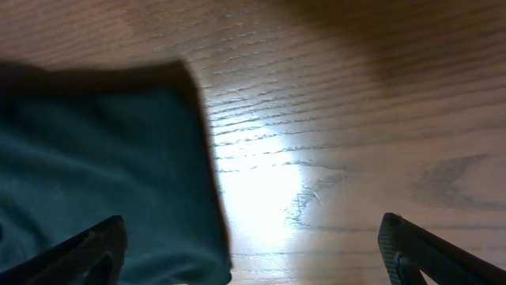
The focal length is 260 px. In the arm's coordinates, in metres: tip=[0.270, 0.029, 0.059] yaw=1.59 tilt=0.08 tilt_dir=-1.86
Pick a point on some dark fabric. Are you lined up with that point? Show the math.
Dark fabric: pixel (103, 153)
Spot straight below the gripper: (260, 151)
Error right in the picture ≈ -0.096 m
Error up in the picture ≈ 0.000 m
Picture right, in the arm's axes = (cos(yaw), sin(yaw)) = (cos(1.59), sin(1.59)) = (-0.019, 1.000)
Picture up, in the arm's axes = (-sin(yaw), cos(yaw)) = (-1.000, -0.019)
Move = error right × picture right + error up × picture up = -0.096 × (-0.019, 1.000) + 0.000 × (-1.000, -0.019) = (0.002, -0.096) m
Goal = tip + move = (0.270, 0.029) + (0.002, -0.096) = (0.272, -0.067) m
Length of the move = √(0.002² + (-0.096)²) = 0.096 m
Lined up (within 0.02 m)? 0.096 ≥ 0.02, so no
